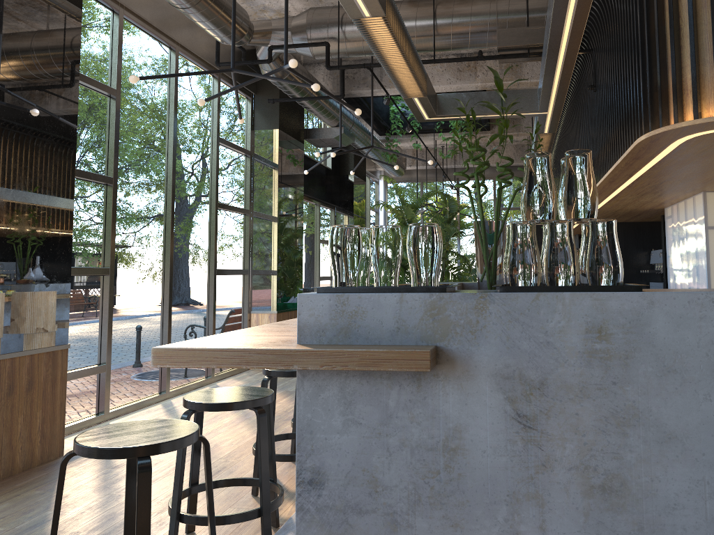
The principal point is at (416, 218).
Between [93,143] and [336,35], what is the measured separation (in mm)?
2488

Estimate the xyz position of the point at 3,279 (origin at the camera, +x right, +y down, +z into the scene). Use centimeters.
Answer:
(-260, 39, 391)

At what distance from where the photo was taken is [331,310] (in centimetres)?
185

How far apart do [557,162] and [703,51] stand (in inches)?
305

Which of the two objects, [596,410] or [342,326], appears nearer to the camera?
[596,410]

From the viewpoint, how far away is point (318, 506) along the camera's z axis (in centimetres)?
180

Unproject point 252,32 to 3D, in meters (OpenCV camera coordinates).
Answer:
(-1.64, -1.86, 6.18)

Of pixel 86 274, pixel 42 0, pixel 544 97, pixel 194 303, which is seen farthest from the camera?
pixel 194 303

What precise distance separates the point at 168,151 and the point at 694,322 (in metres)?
6.05

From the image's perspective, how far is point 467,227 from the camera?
16286 mm

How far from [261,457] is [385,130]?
969cm

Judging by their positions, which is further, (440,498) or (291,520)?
(291,520)

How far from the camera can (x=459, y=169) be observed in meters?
16.3

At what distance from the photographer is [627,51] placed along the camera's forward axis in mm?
4148

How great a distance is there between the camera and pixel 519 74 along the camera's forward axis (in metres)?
8.82

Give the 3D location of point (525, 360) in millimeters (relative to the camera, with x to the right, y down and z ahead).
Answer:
(309, 402, 1744)

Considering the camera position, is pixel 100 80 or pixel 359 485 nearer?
pixel 359 485

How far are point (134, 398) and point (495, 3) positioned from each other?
513cm

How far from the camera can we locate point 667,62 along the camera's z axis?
3.53m

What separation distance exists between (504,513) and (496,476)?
0.32 ft

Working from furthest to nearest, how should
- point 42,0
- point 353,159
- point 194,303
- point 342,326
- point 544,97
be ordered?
point 353,159
point 194,303
point 42,0
point 544,97
point 342,326

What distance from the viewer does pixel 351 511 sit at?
5.85ft

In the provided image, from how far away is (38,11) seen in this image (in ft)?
13.9
